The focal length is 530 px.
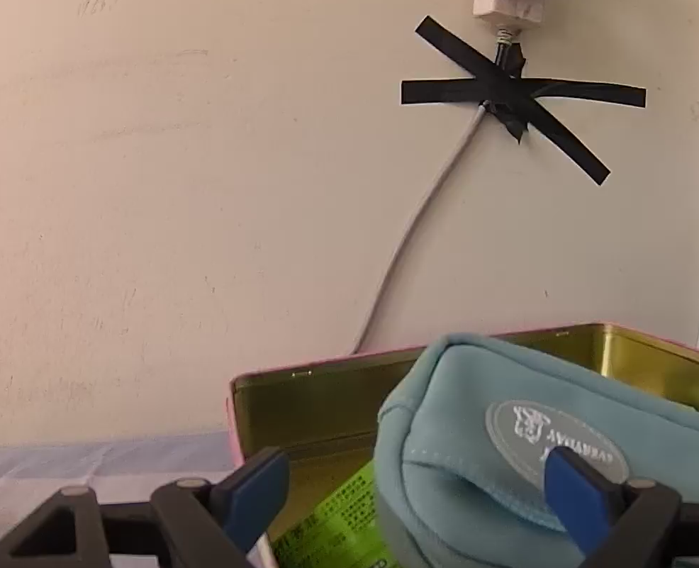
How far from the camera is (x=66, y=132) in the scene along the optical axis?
1.100 ft

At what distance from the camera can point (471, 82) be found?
378mm

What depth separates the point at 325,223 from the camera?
1.265 ft

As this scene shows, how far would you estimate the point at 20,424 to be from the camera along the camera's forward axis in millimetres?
367

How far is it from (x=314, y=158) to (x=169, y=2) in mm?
164

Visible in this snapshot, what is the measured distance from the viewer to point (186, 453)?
1.161ft

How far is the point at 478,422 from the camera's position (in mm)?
151

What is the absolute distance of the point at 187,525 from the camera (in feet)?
0.265

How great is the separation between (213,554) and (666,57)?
0.535m

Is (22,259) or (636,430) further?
(22,259)

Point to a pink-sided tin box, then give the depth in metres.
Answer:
(314, 389), 0.307 metres

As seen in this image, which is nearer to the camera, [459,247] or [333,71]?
[333,71]

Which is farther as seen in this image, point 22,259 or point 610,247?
point 610,247

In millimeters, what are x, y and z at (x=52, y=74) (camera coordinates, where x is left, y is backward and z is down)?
(221, -323, -158)

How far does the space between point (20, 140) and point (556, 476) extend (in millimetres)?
398

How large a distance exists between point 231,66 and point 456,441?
0.311 m

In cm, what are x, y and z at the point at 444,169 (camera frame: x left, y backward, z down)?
(-7.0, -39.2, -8.8)

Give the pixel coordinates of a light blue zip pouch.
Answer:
[605, 468]

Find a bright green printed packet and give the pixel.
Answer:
(349, 545)

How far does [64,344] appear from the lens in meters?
0.365
